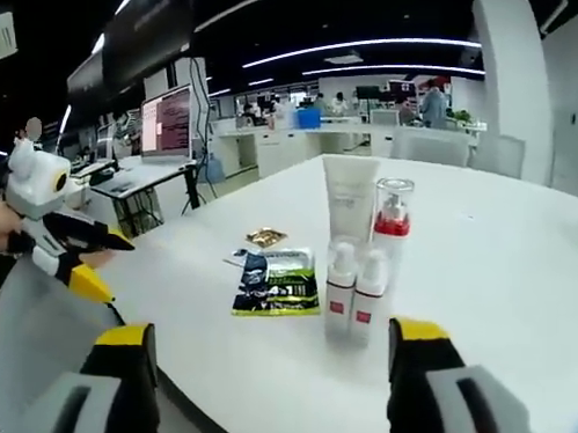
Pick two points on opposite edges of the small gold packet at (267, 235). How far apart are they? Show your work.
Real span ≈ 6.4 cm
Opposite edges: (252, 242), (280, 231)
Span in the image = √((280 - 252)² + (242 - 231)²) = 30 px
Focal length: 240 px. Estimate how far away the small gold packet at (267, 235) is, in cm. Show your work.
Depth = focal length × real span / span in the image = 240 × 6.4 / 30 = 51.2 cm
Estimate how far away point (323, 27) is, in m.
3.290
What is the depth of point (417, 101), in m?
3.726
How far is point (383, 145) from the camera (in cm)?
213.0
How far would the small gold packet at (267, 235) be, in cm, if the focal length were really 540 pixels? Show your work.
Depth = focal length × real span / span in the image = 540 × 6.4 / 30 = 115.2 cm
